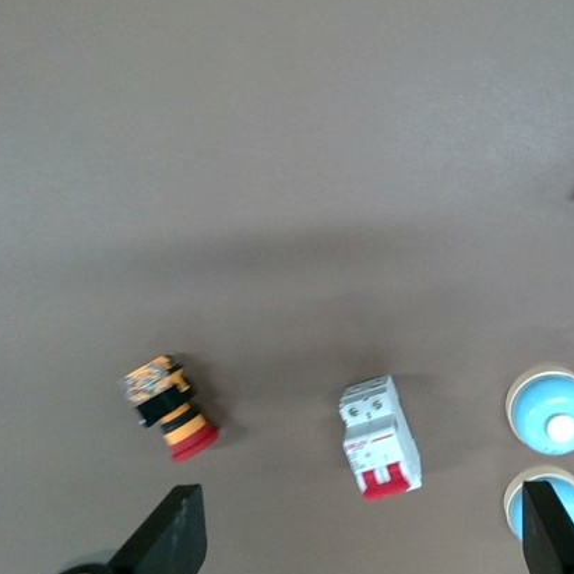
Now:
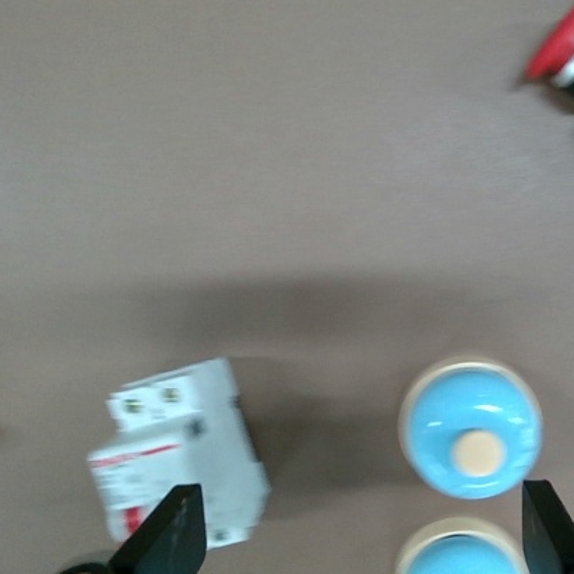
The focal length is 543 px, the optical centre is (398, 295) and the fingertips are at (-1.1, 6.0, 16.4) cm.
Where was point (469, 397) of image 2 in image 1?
[554, 394]
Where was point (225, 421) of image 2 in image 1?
[400, 415]
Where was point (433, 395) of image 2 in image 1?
[531, 394]
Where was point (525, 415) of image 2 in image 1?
out of view
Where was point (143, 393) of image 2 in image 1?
[360, 403]
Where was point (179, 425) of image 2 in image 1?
[390, 422]
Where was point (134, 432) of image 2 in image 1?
[357, 427]
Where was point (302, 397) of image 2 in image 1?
[440, 396]
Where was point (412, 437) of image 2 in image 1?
[518, 419]
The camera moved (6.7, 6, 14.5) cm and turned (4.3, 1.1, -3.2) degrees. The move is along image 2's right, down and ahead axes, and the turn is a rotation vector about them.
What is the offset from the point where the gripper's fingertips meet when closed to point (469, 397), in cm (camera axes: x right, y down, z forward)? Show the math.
Same point in image 1: (554, 394)
Lens distortion: small
Without the rotation = (554, 394) rotated by (-4.3, -1.1, 3.2) degrees = (538, 445)
Shift in x = 538 − 469 = 69 px
Pixels from centre = 538 − 398 = 140 px
Depth = (focal length × move right − pixels from centre × move ahead) / shift = (543 × 6.7 − 140 × 14.5) / 69 = (3638.1 − 2030) / 69 = 1608.1 / 69 = 23.3 cm
Right of the camera = (x − centre x) × depth / focal length = (469 − 398) × 23.3 / 543 = 3.0 cm
Down from the camera = (y − centre y) × depth / focal length = (397 − 295) × 23.3 / 543 = 4.4 cm
Offset = (right, down, depth) − fingertips = (3.0, 4.4, 23.3) − (-1.1, 6.0, 16.4) = (4.1, -1.6, 6.9) cm
Between the fingers? no
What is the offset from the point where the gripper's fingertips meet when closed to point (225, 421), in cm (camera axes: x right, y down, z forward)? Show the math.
Same point in image 1: (400, 415)
Lens distortion: small
Without the rotation = (400, 415) rotated by (-4.3, -1.1, 3.2) degrees = (382, 458)
Shift in x = 382 − 225 = 157 px
Pixels from centre = 382 − 398 = -16 px
Depth = (focal length × move right − pixels from centre × move ahead) / shift = (543 × 6.7 − (-16) × 14.5) / 157 = (3638.1 − (-232)) / 157 = 3870.1 / 157 = 24.7 cm
Right of the camera = (x − centre x) × depth / focal length = (225 − 398) × 24.7 / 543 = -7.9 cm
Down from the camera = (y − centre y) × depth / focal length = (421 − 295) × 24.7 / 543 = 5.7 cm
Offset = (right, down, depth) − fingertips = (-7.9, 5.7, 24.7) − (-1.1, 6.0, 16.4) = (-6.8, -0.3, 8.3) cm
Between the fingers? no
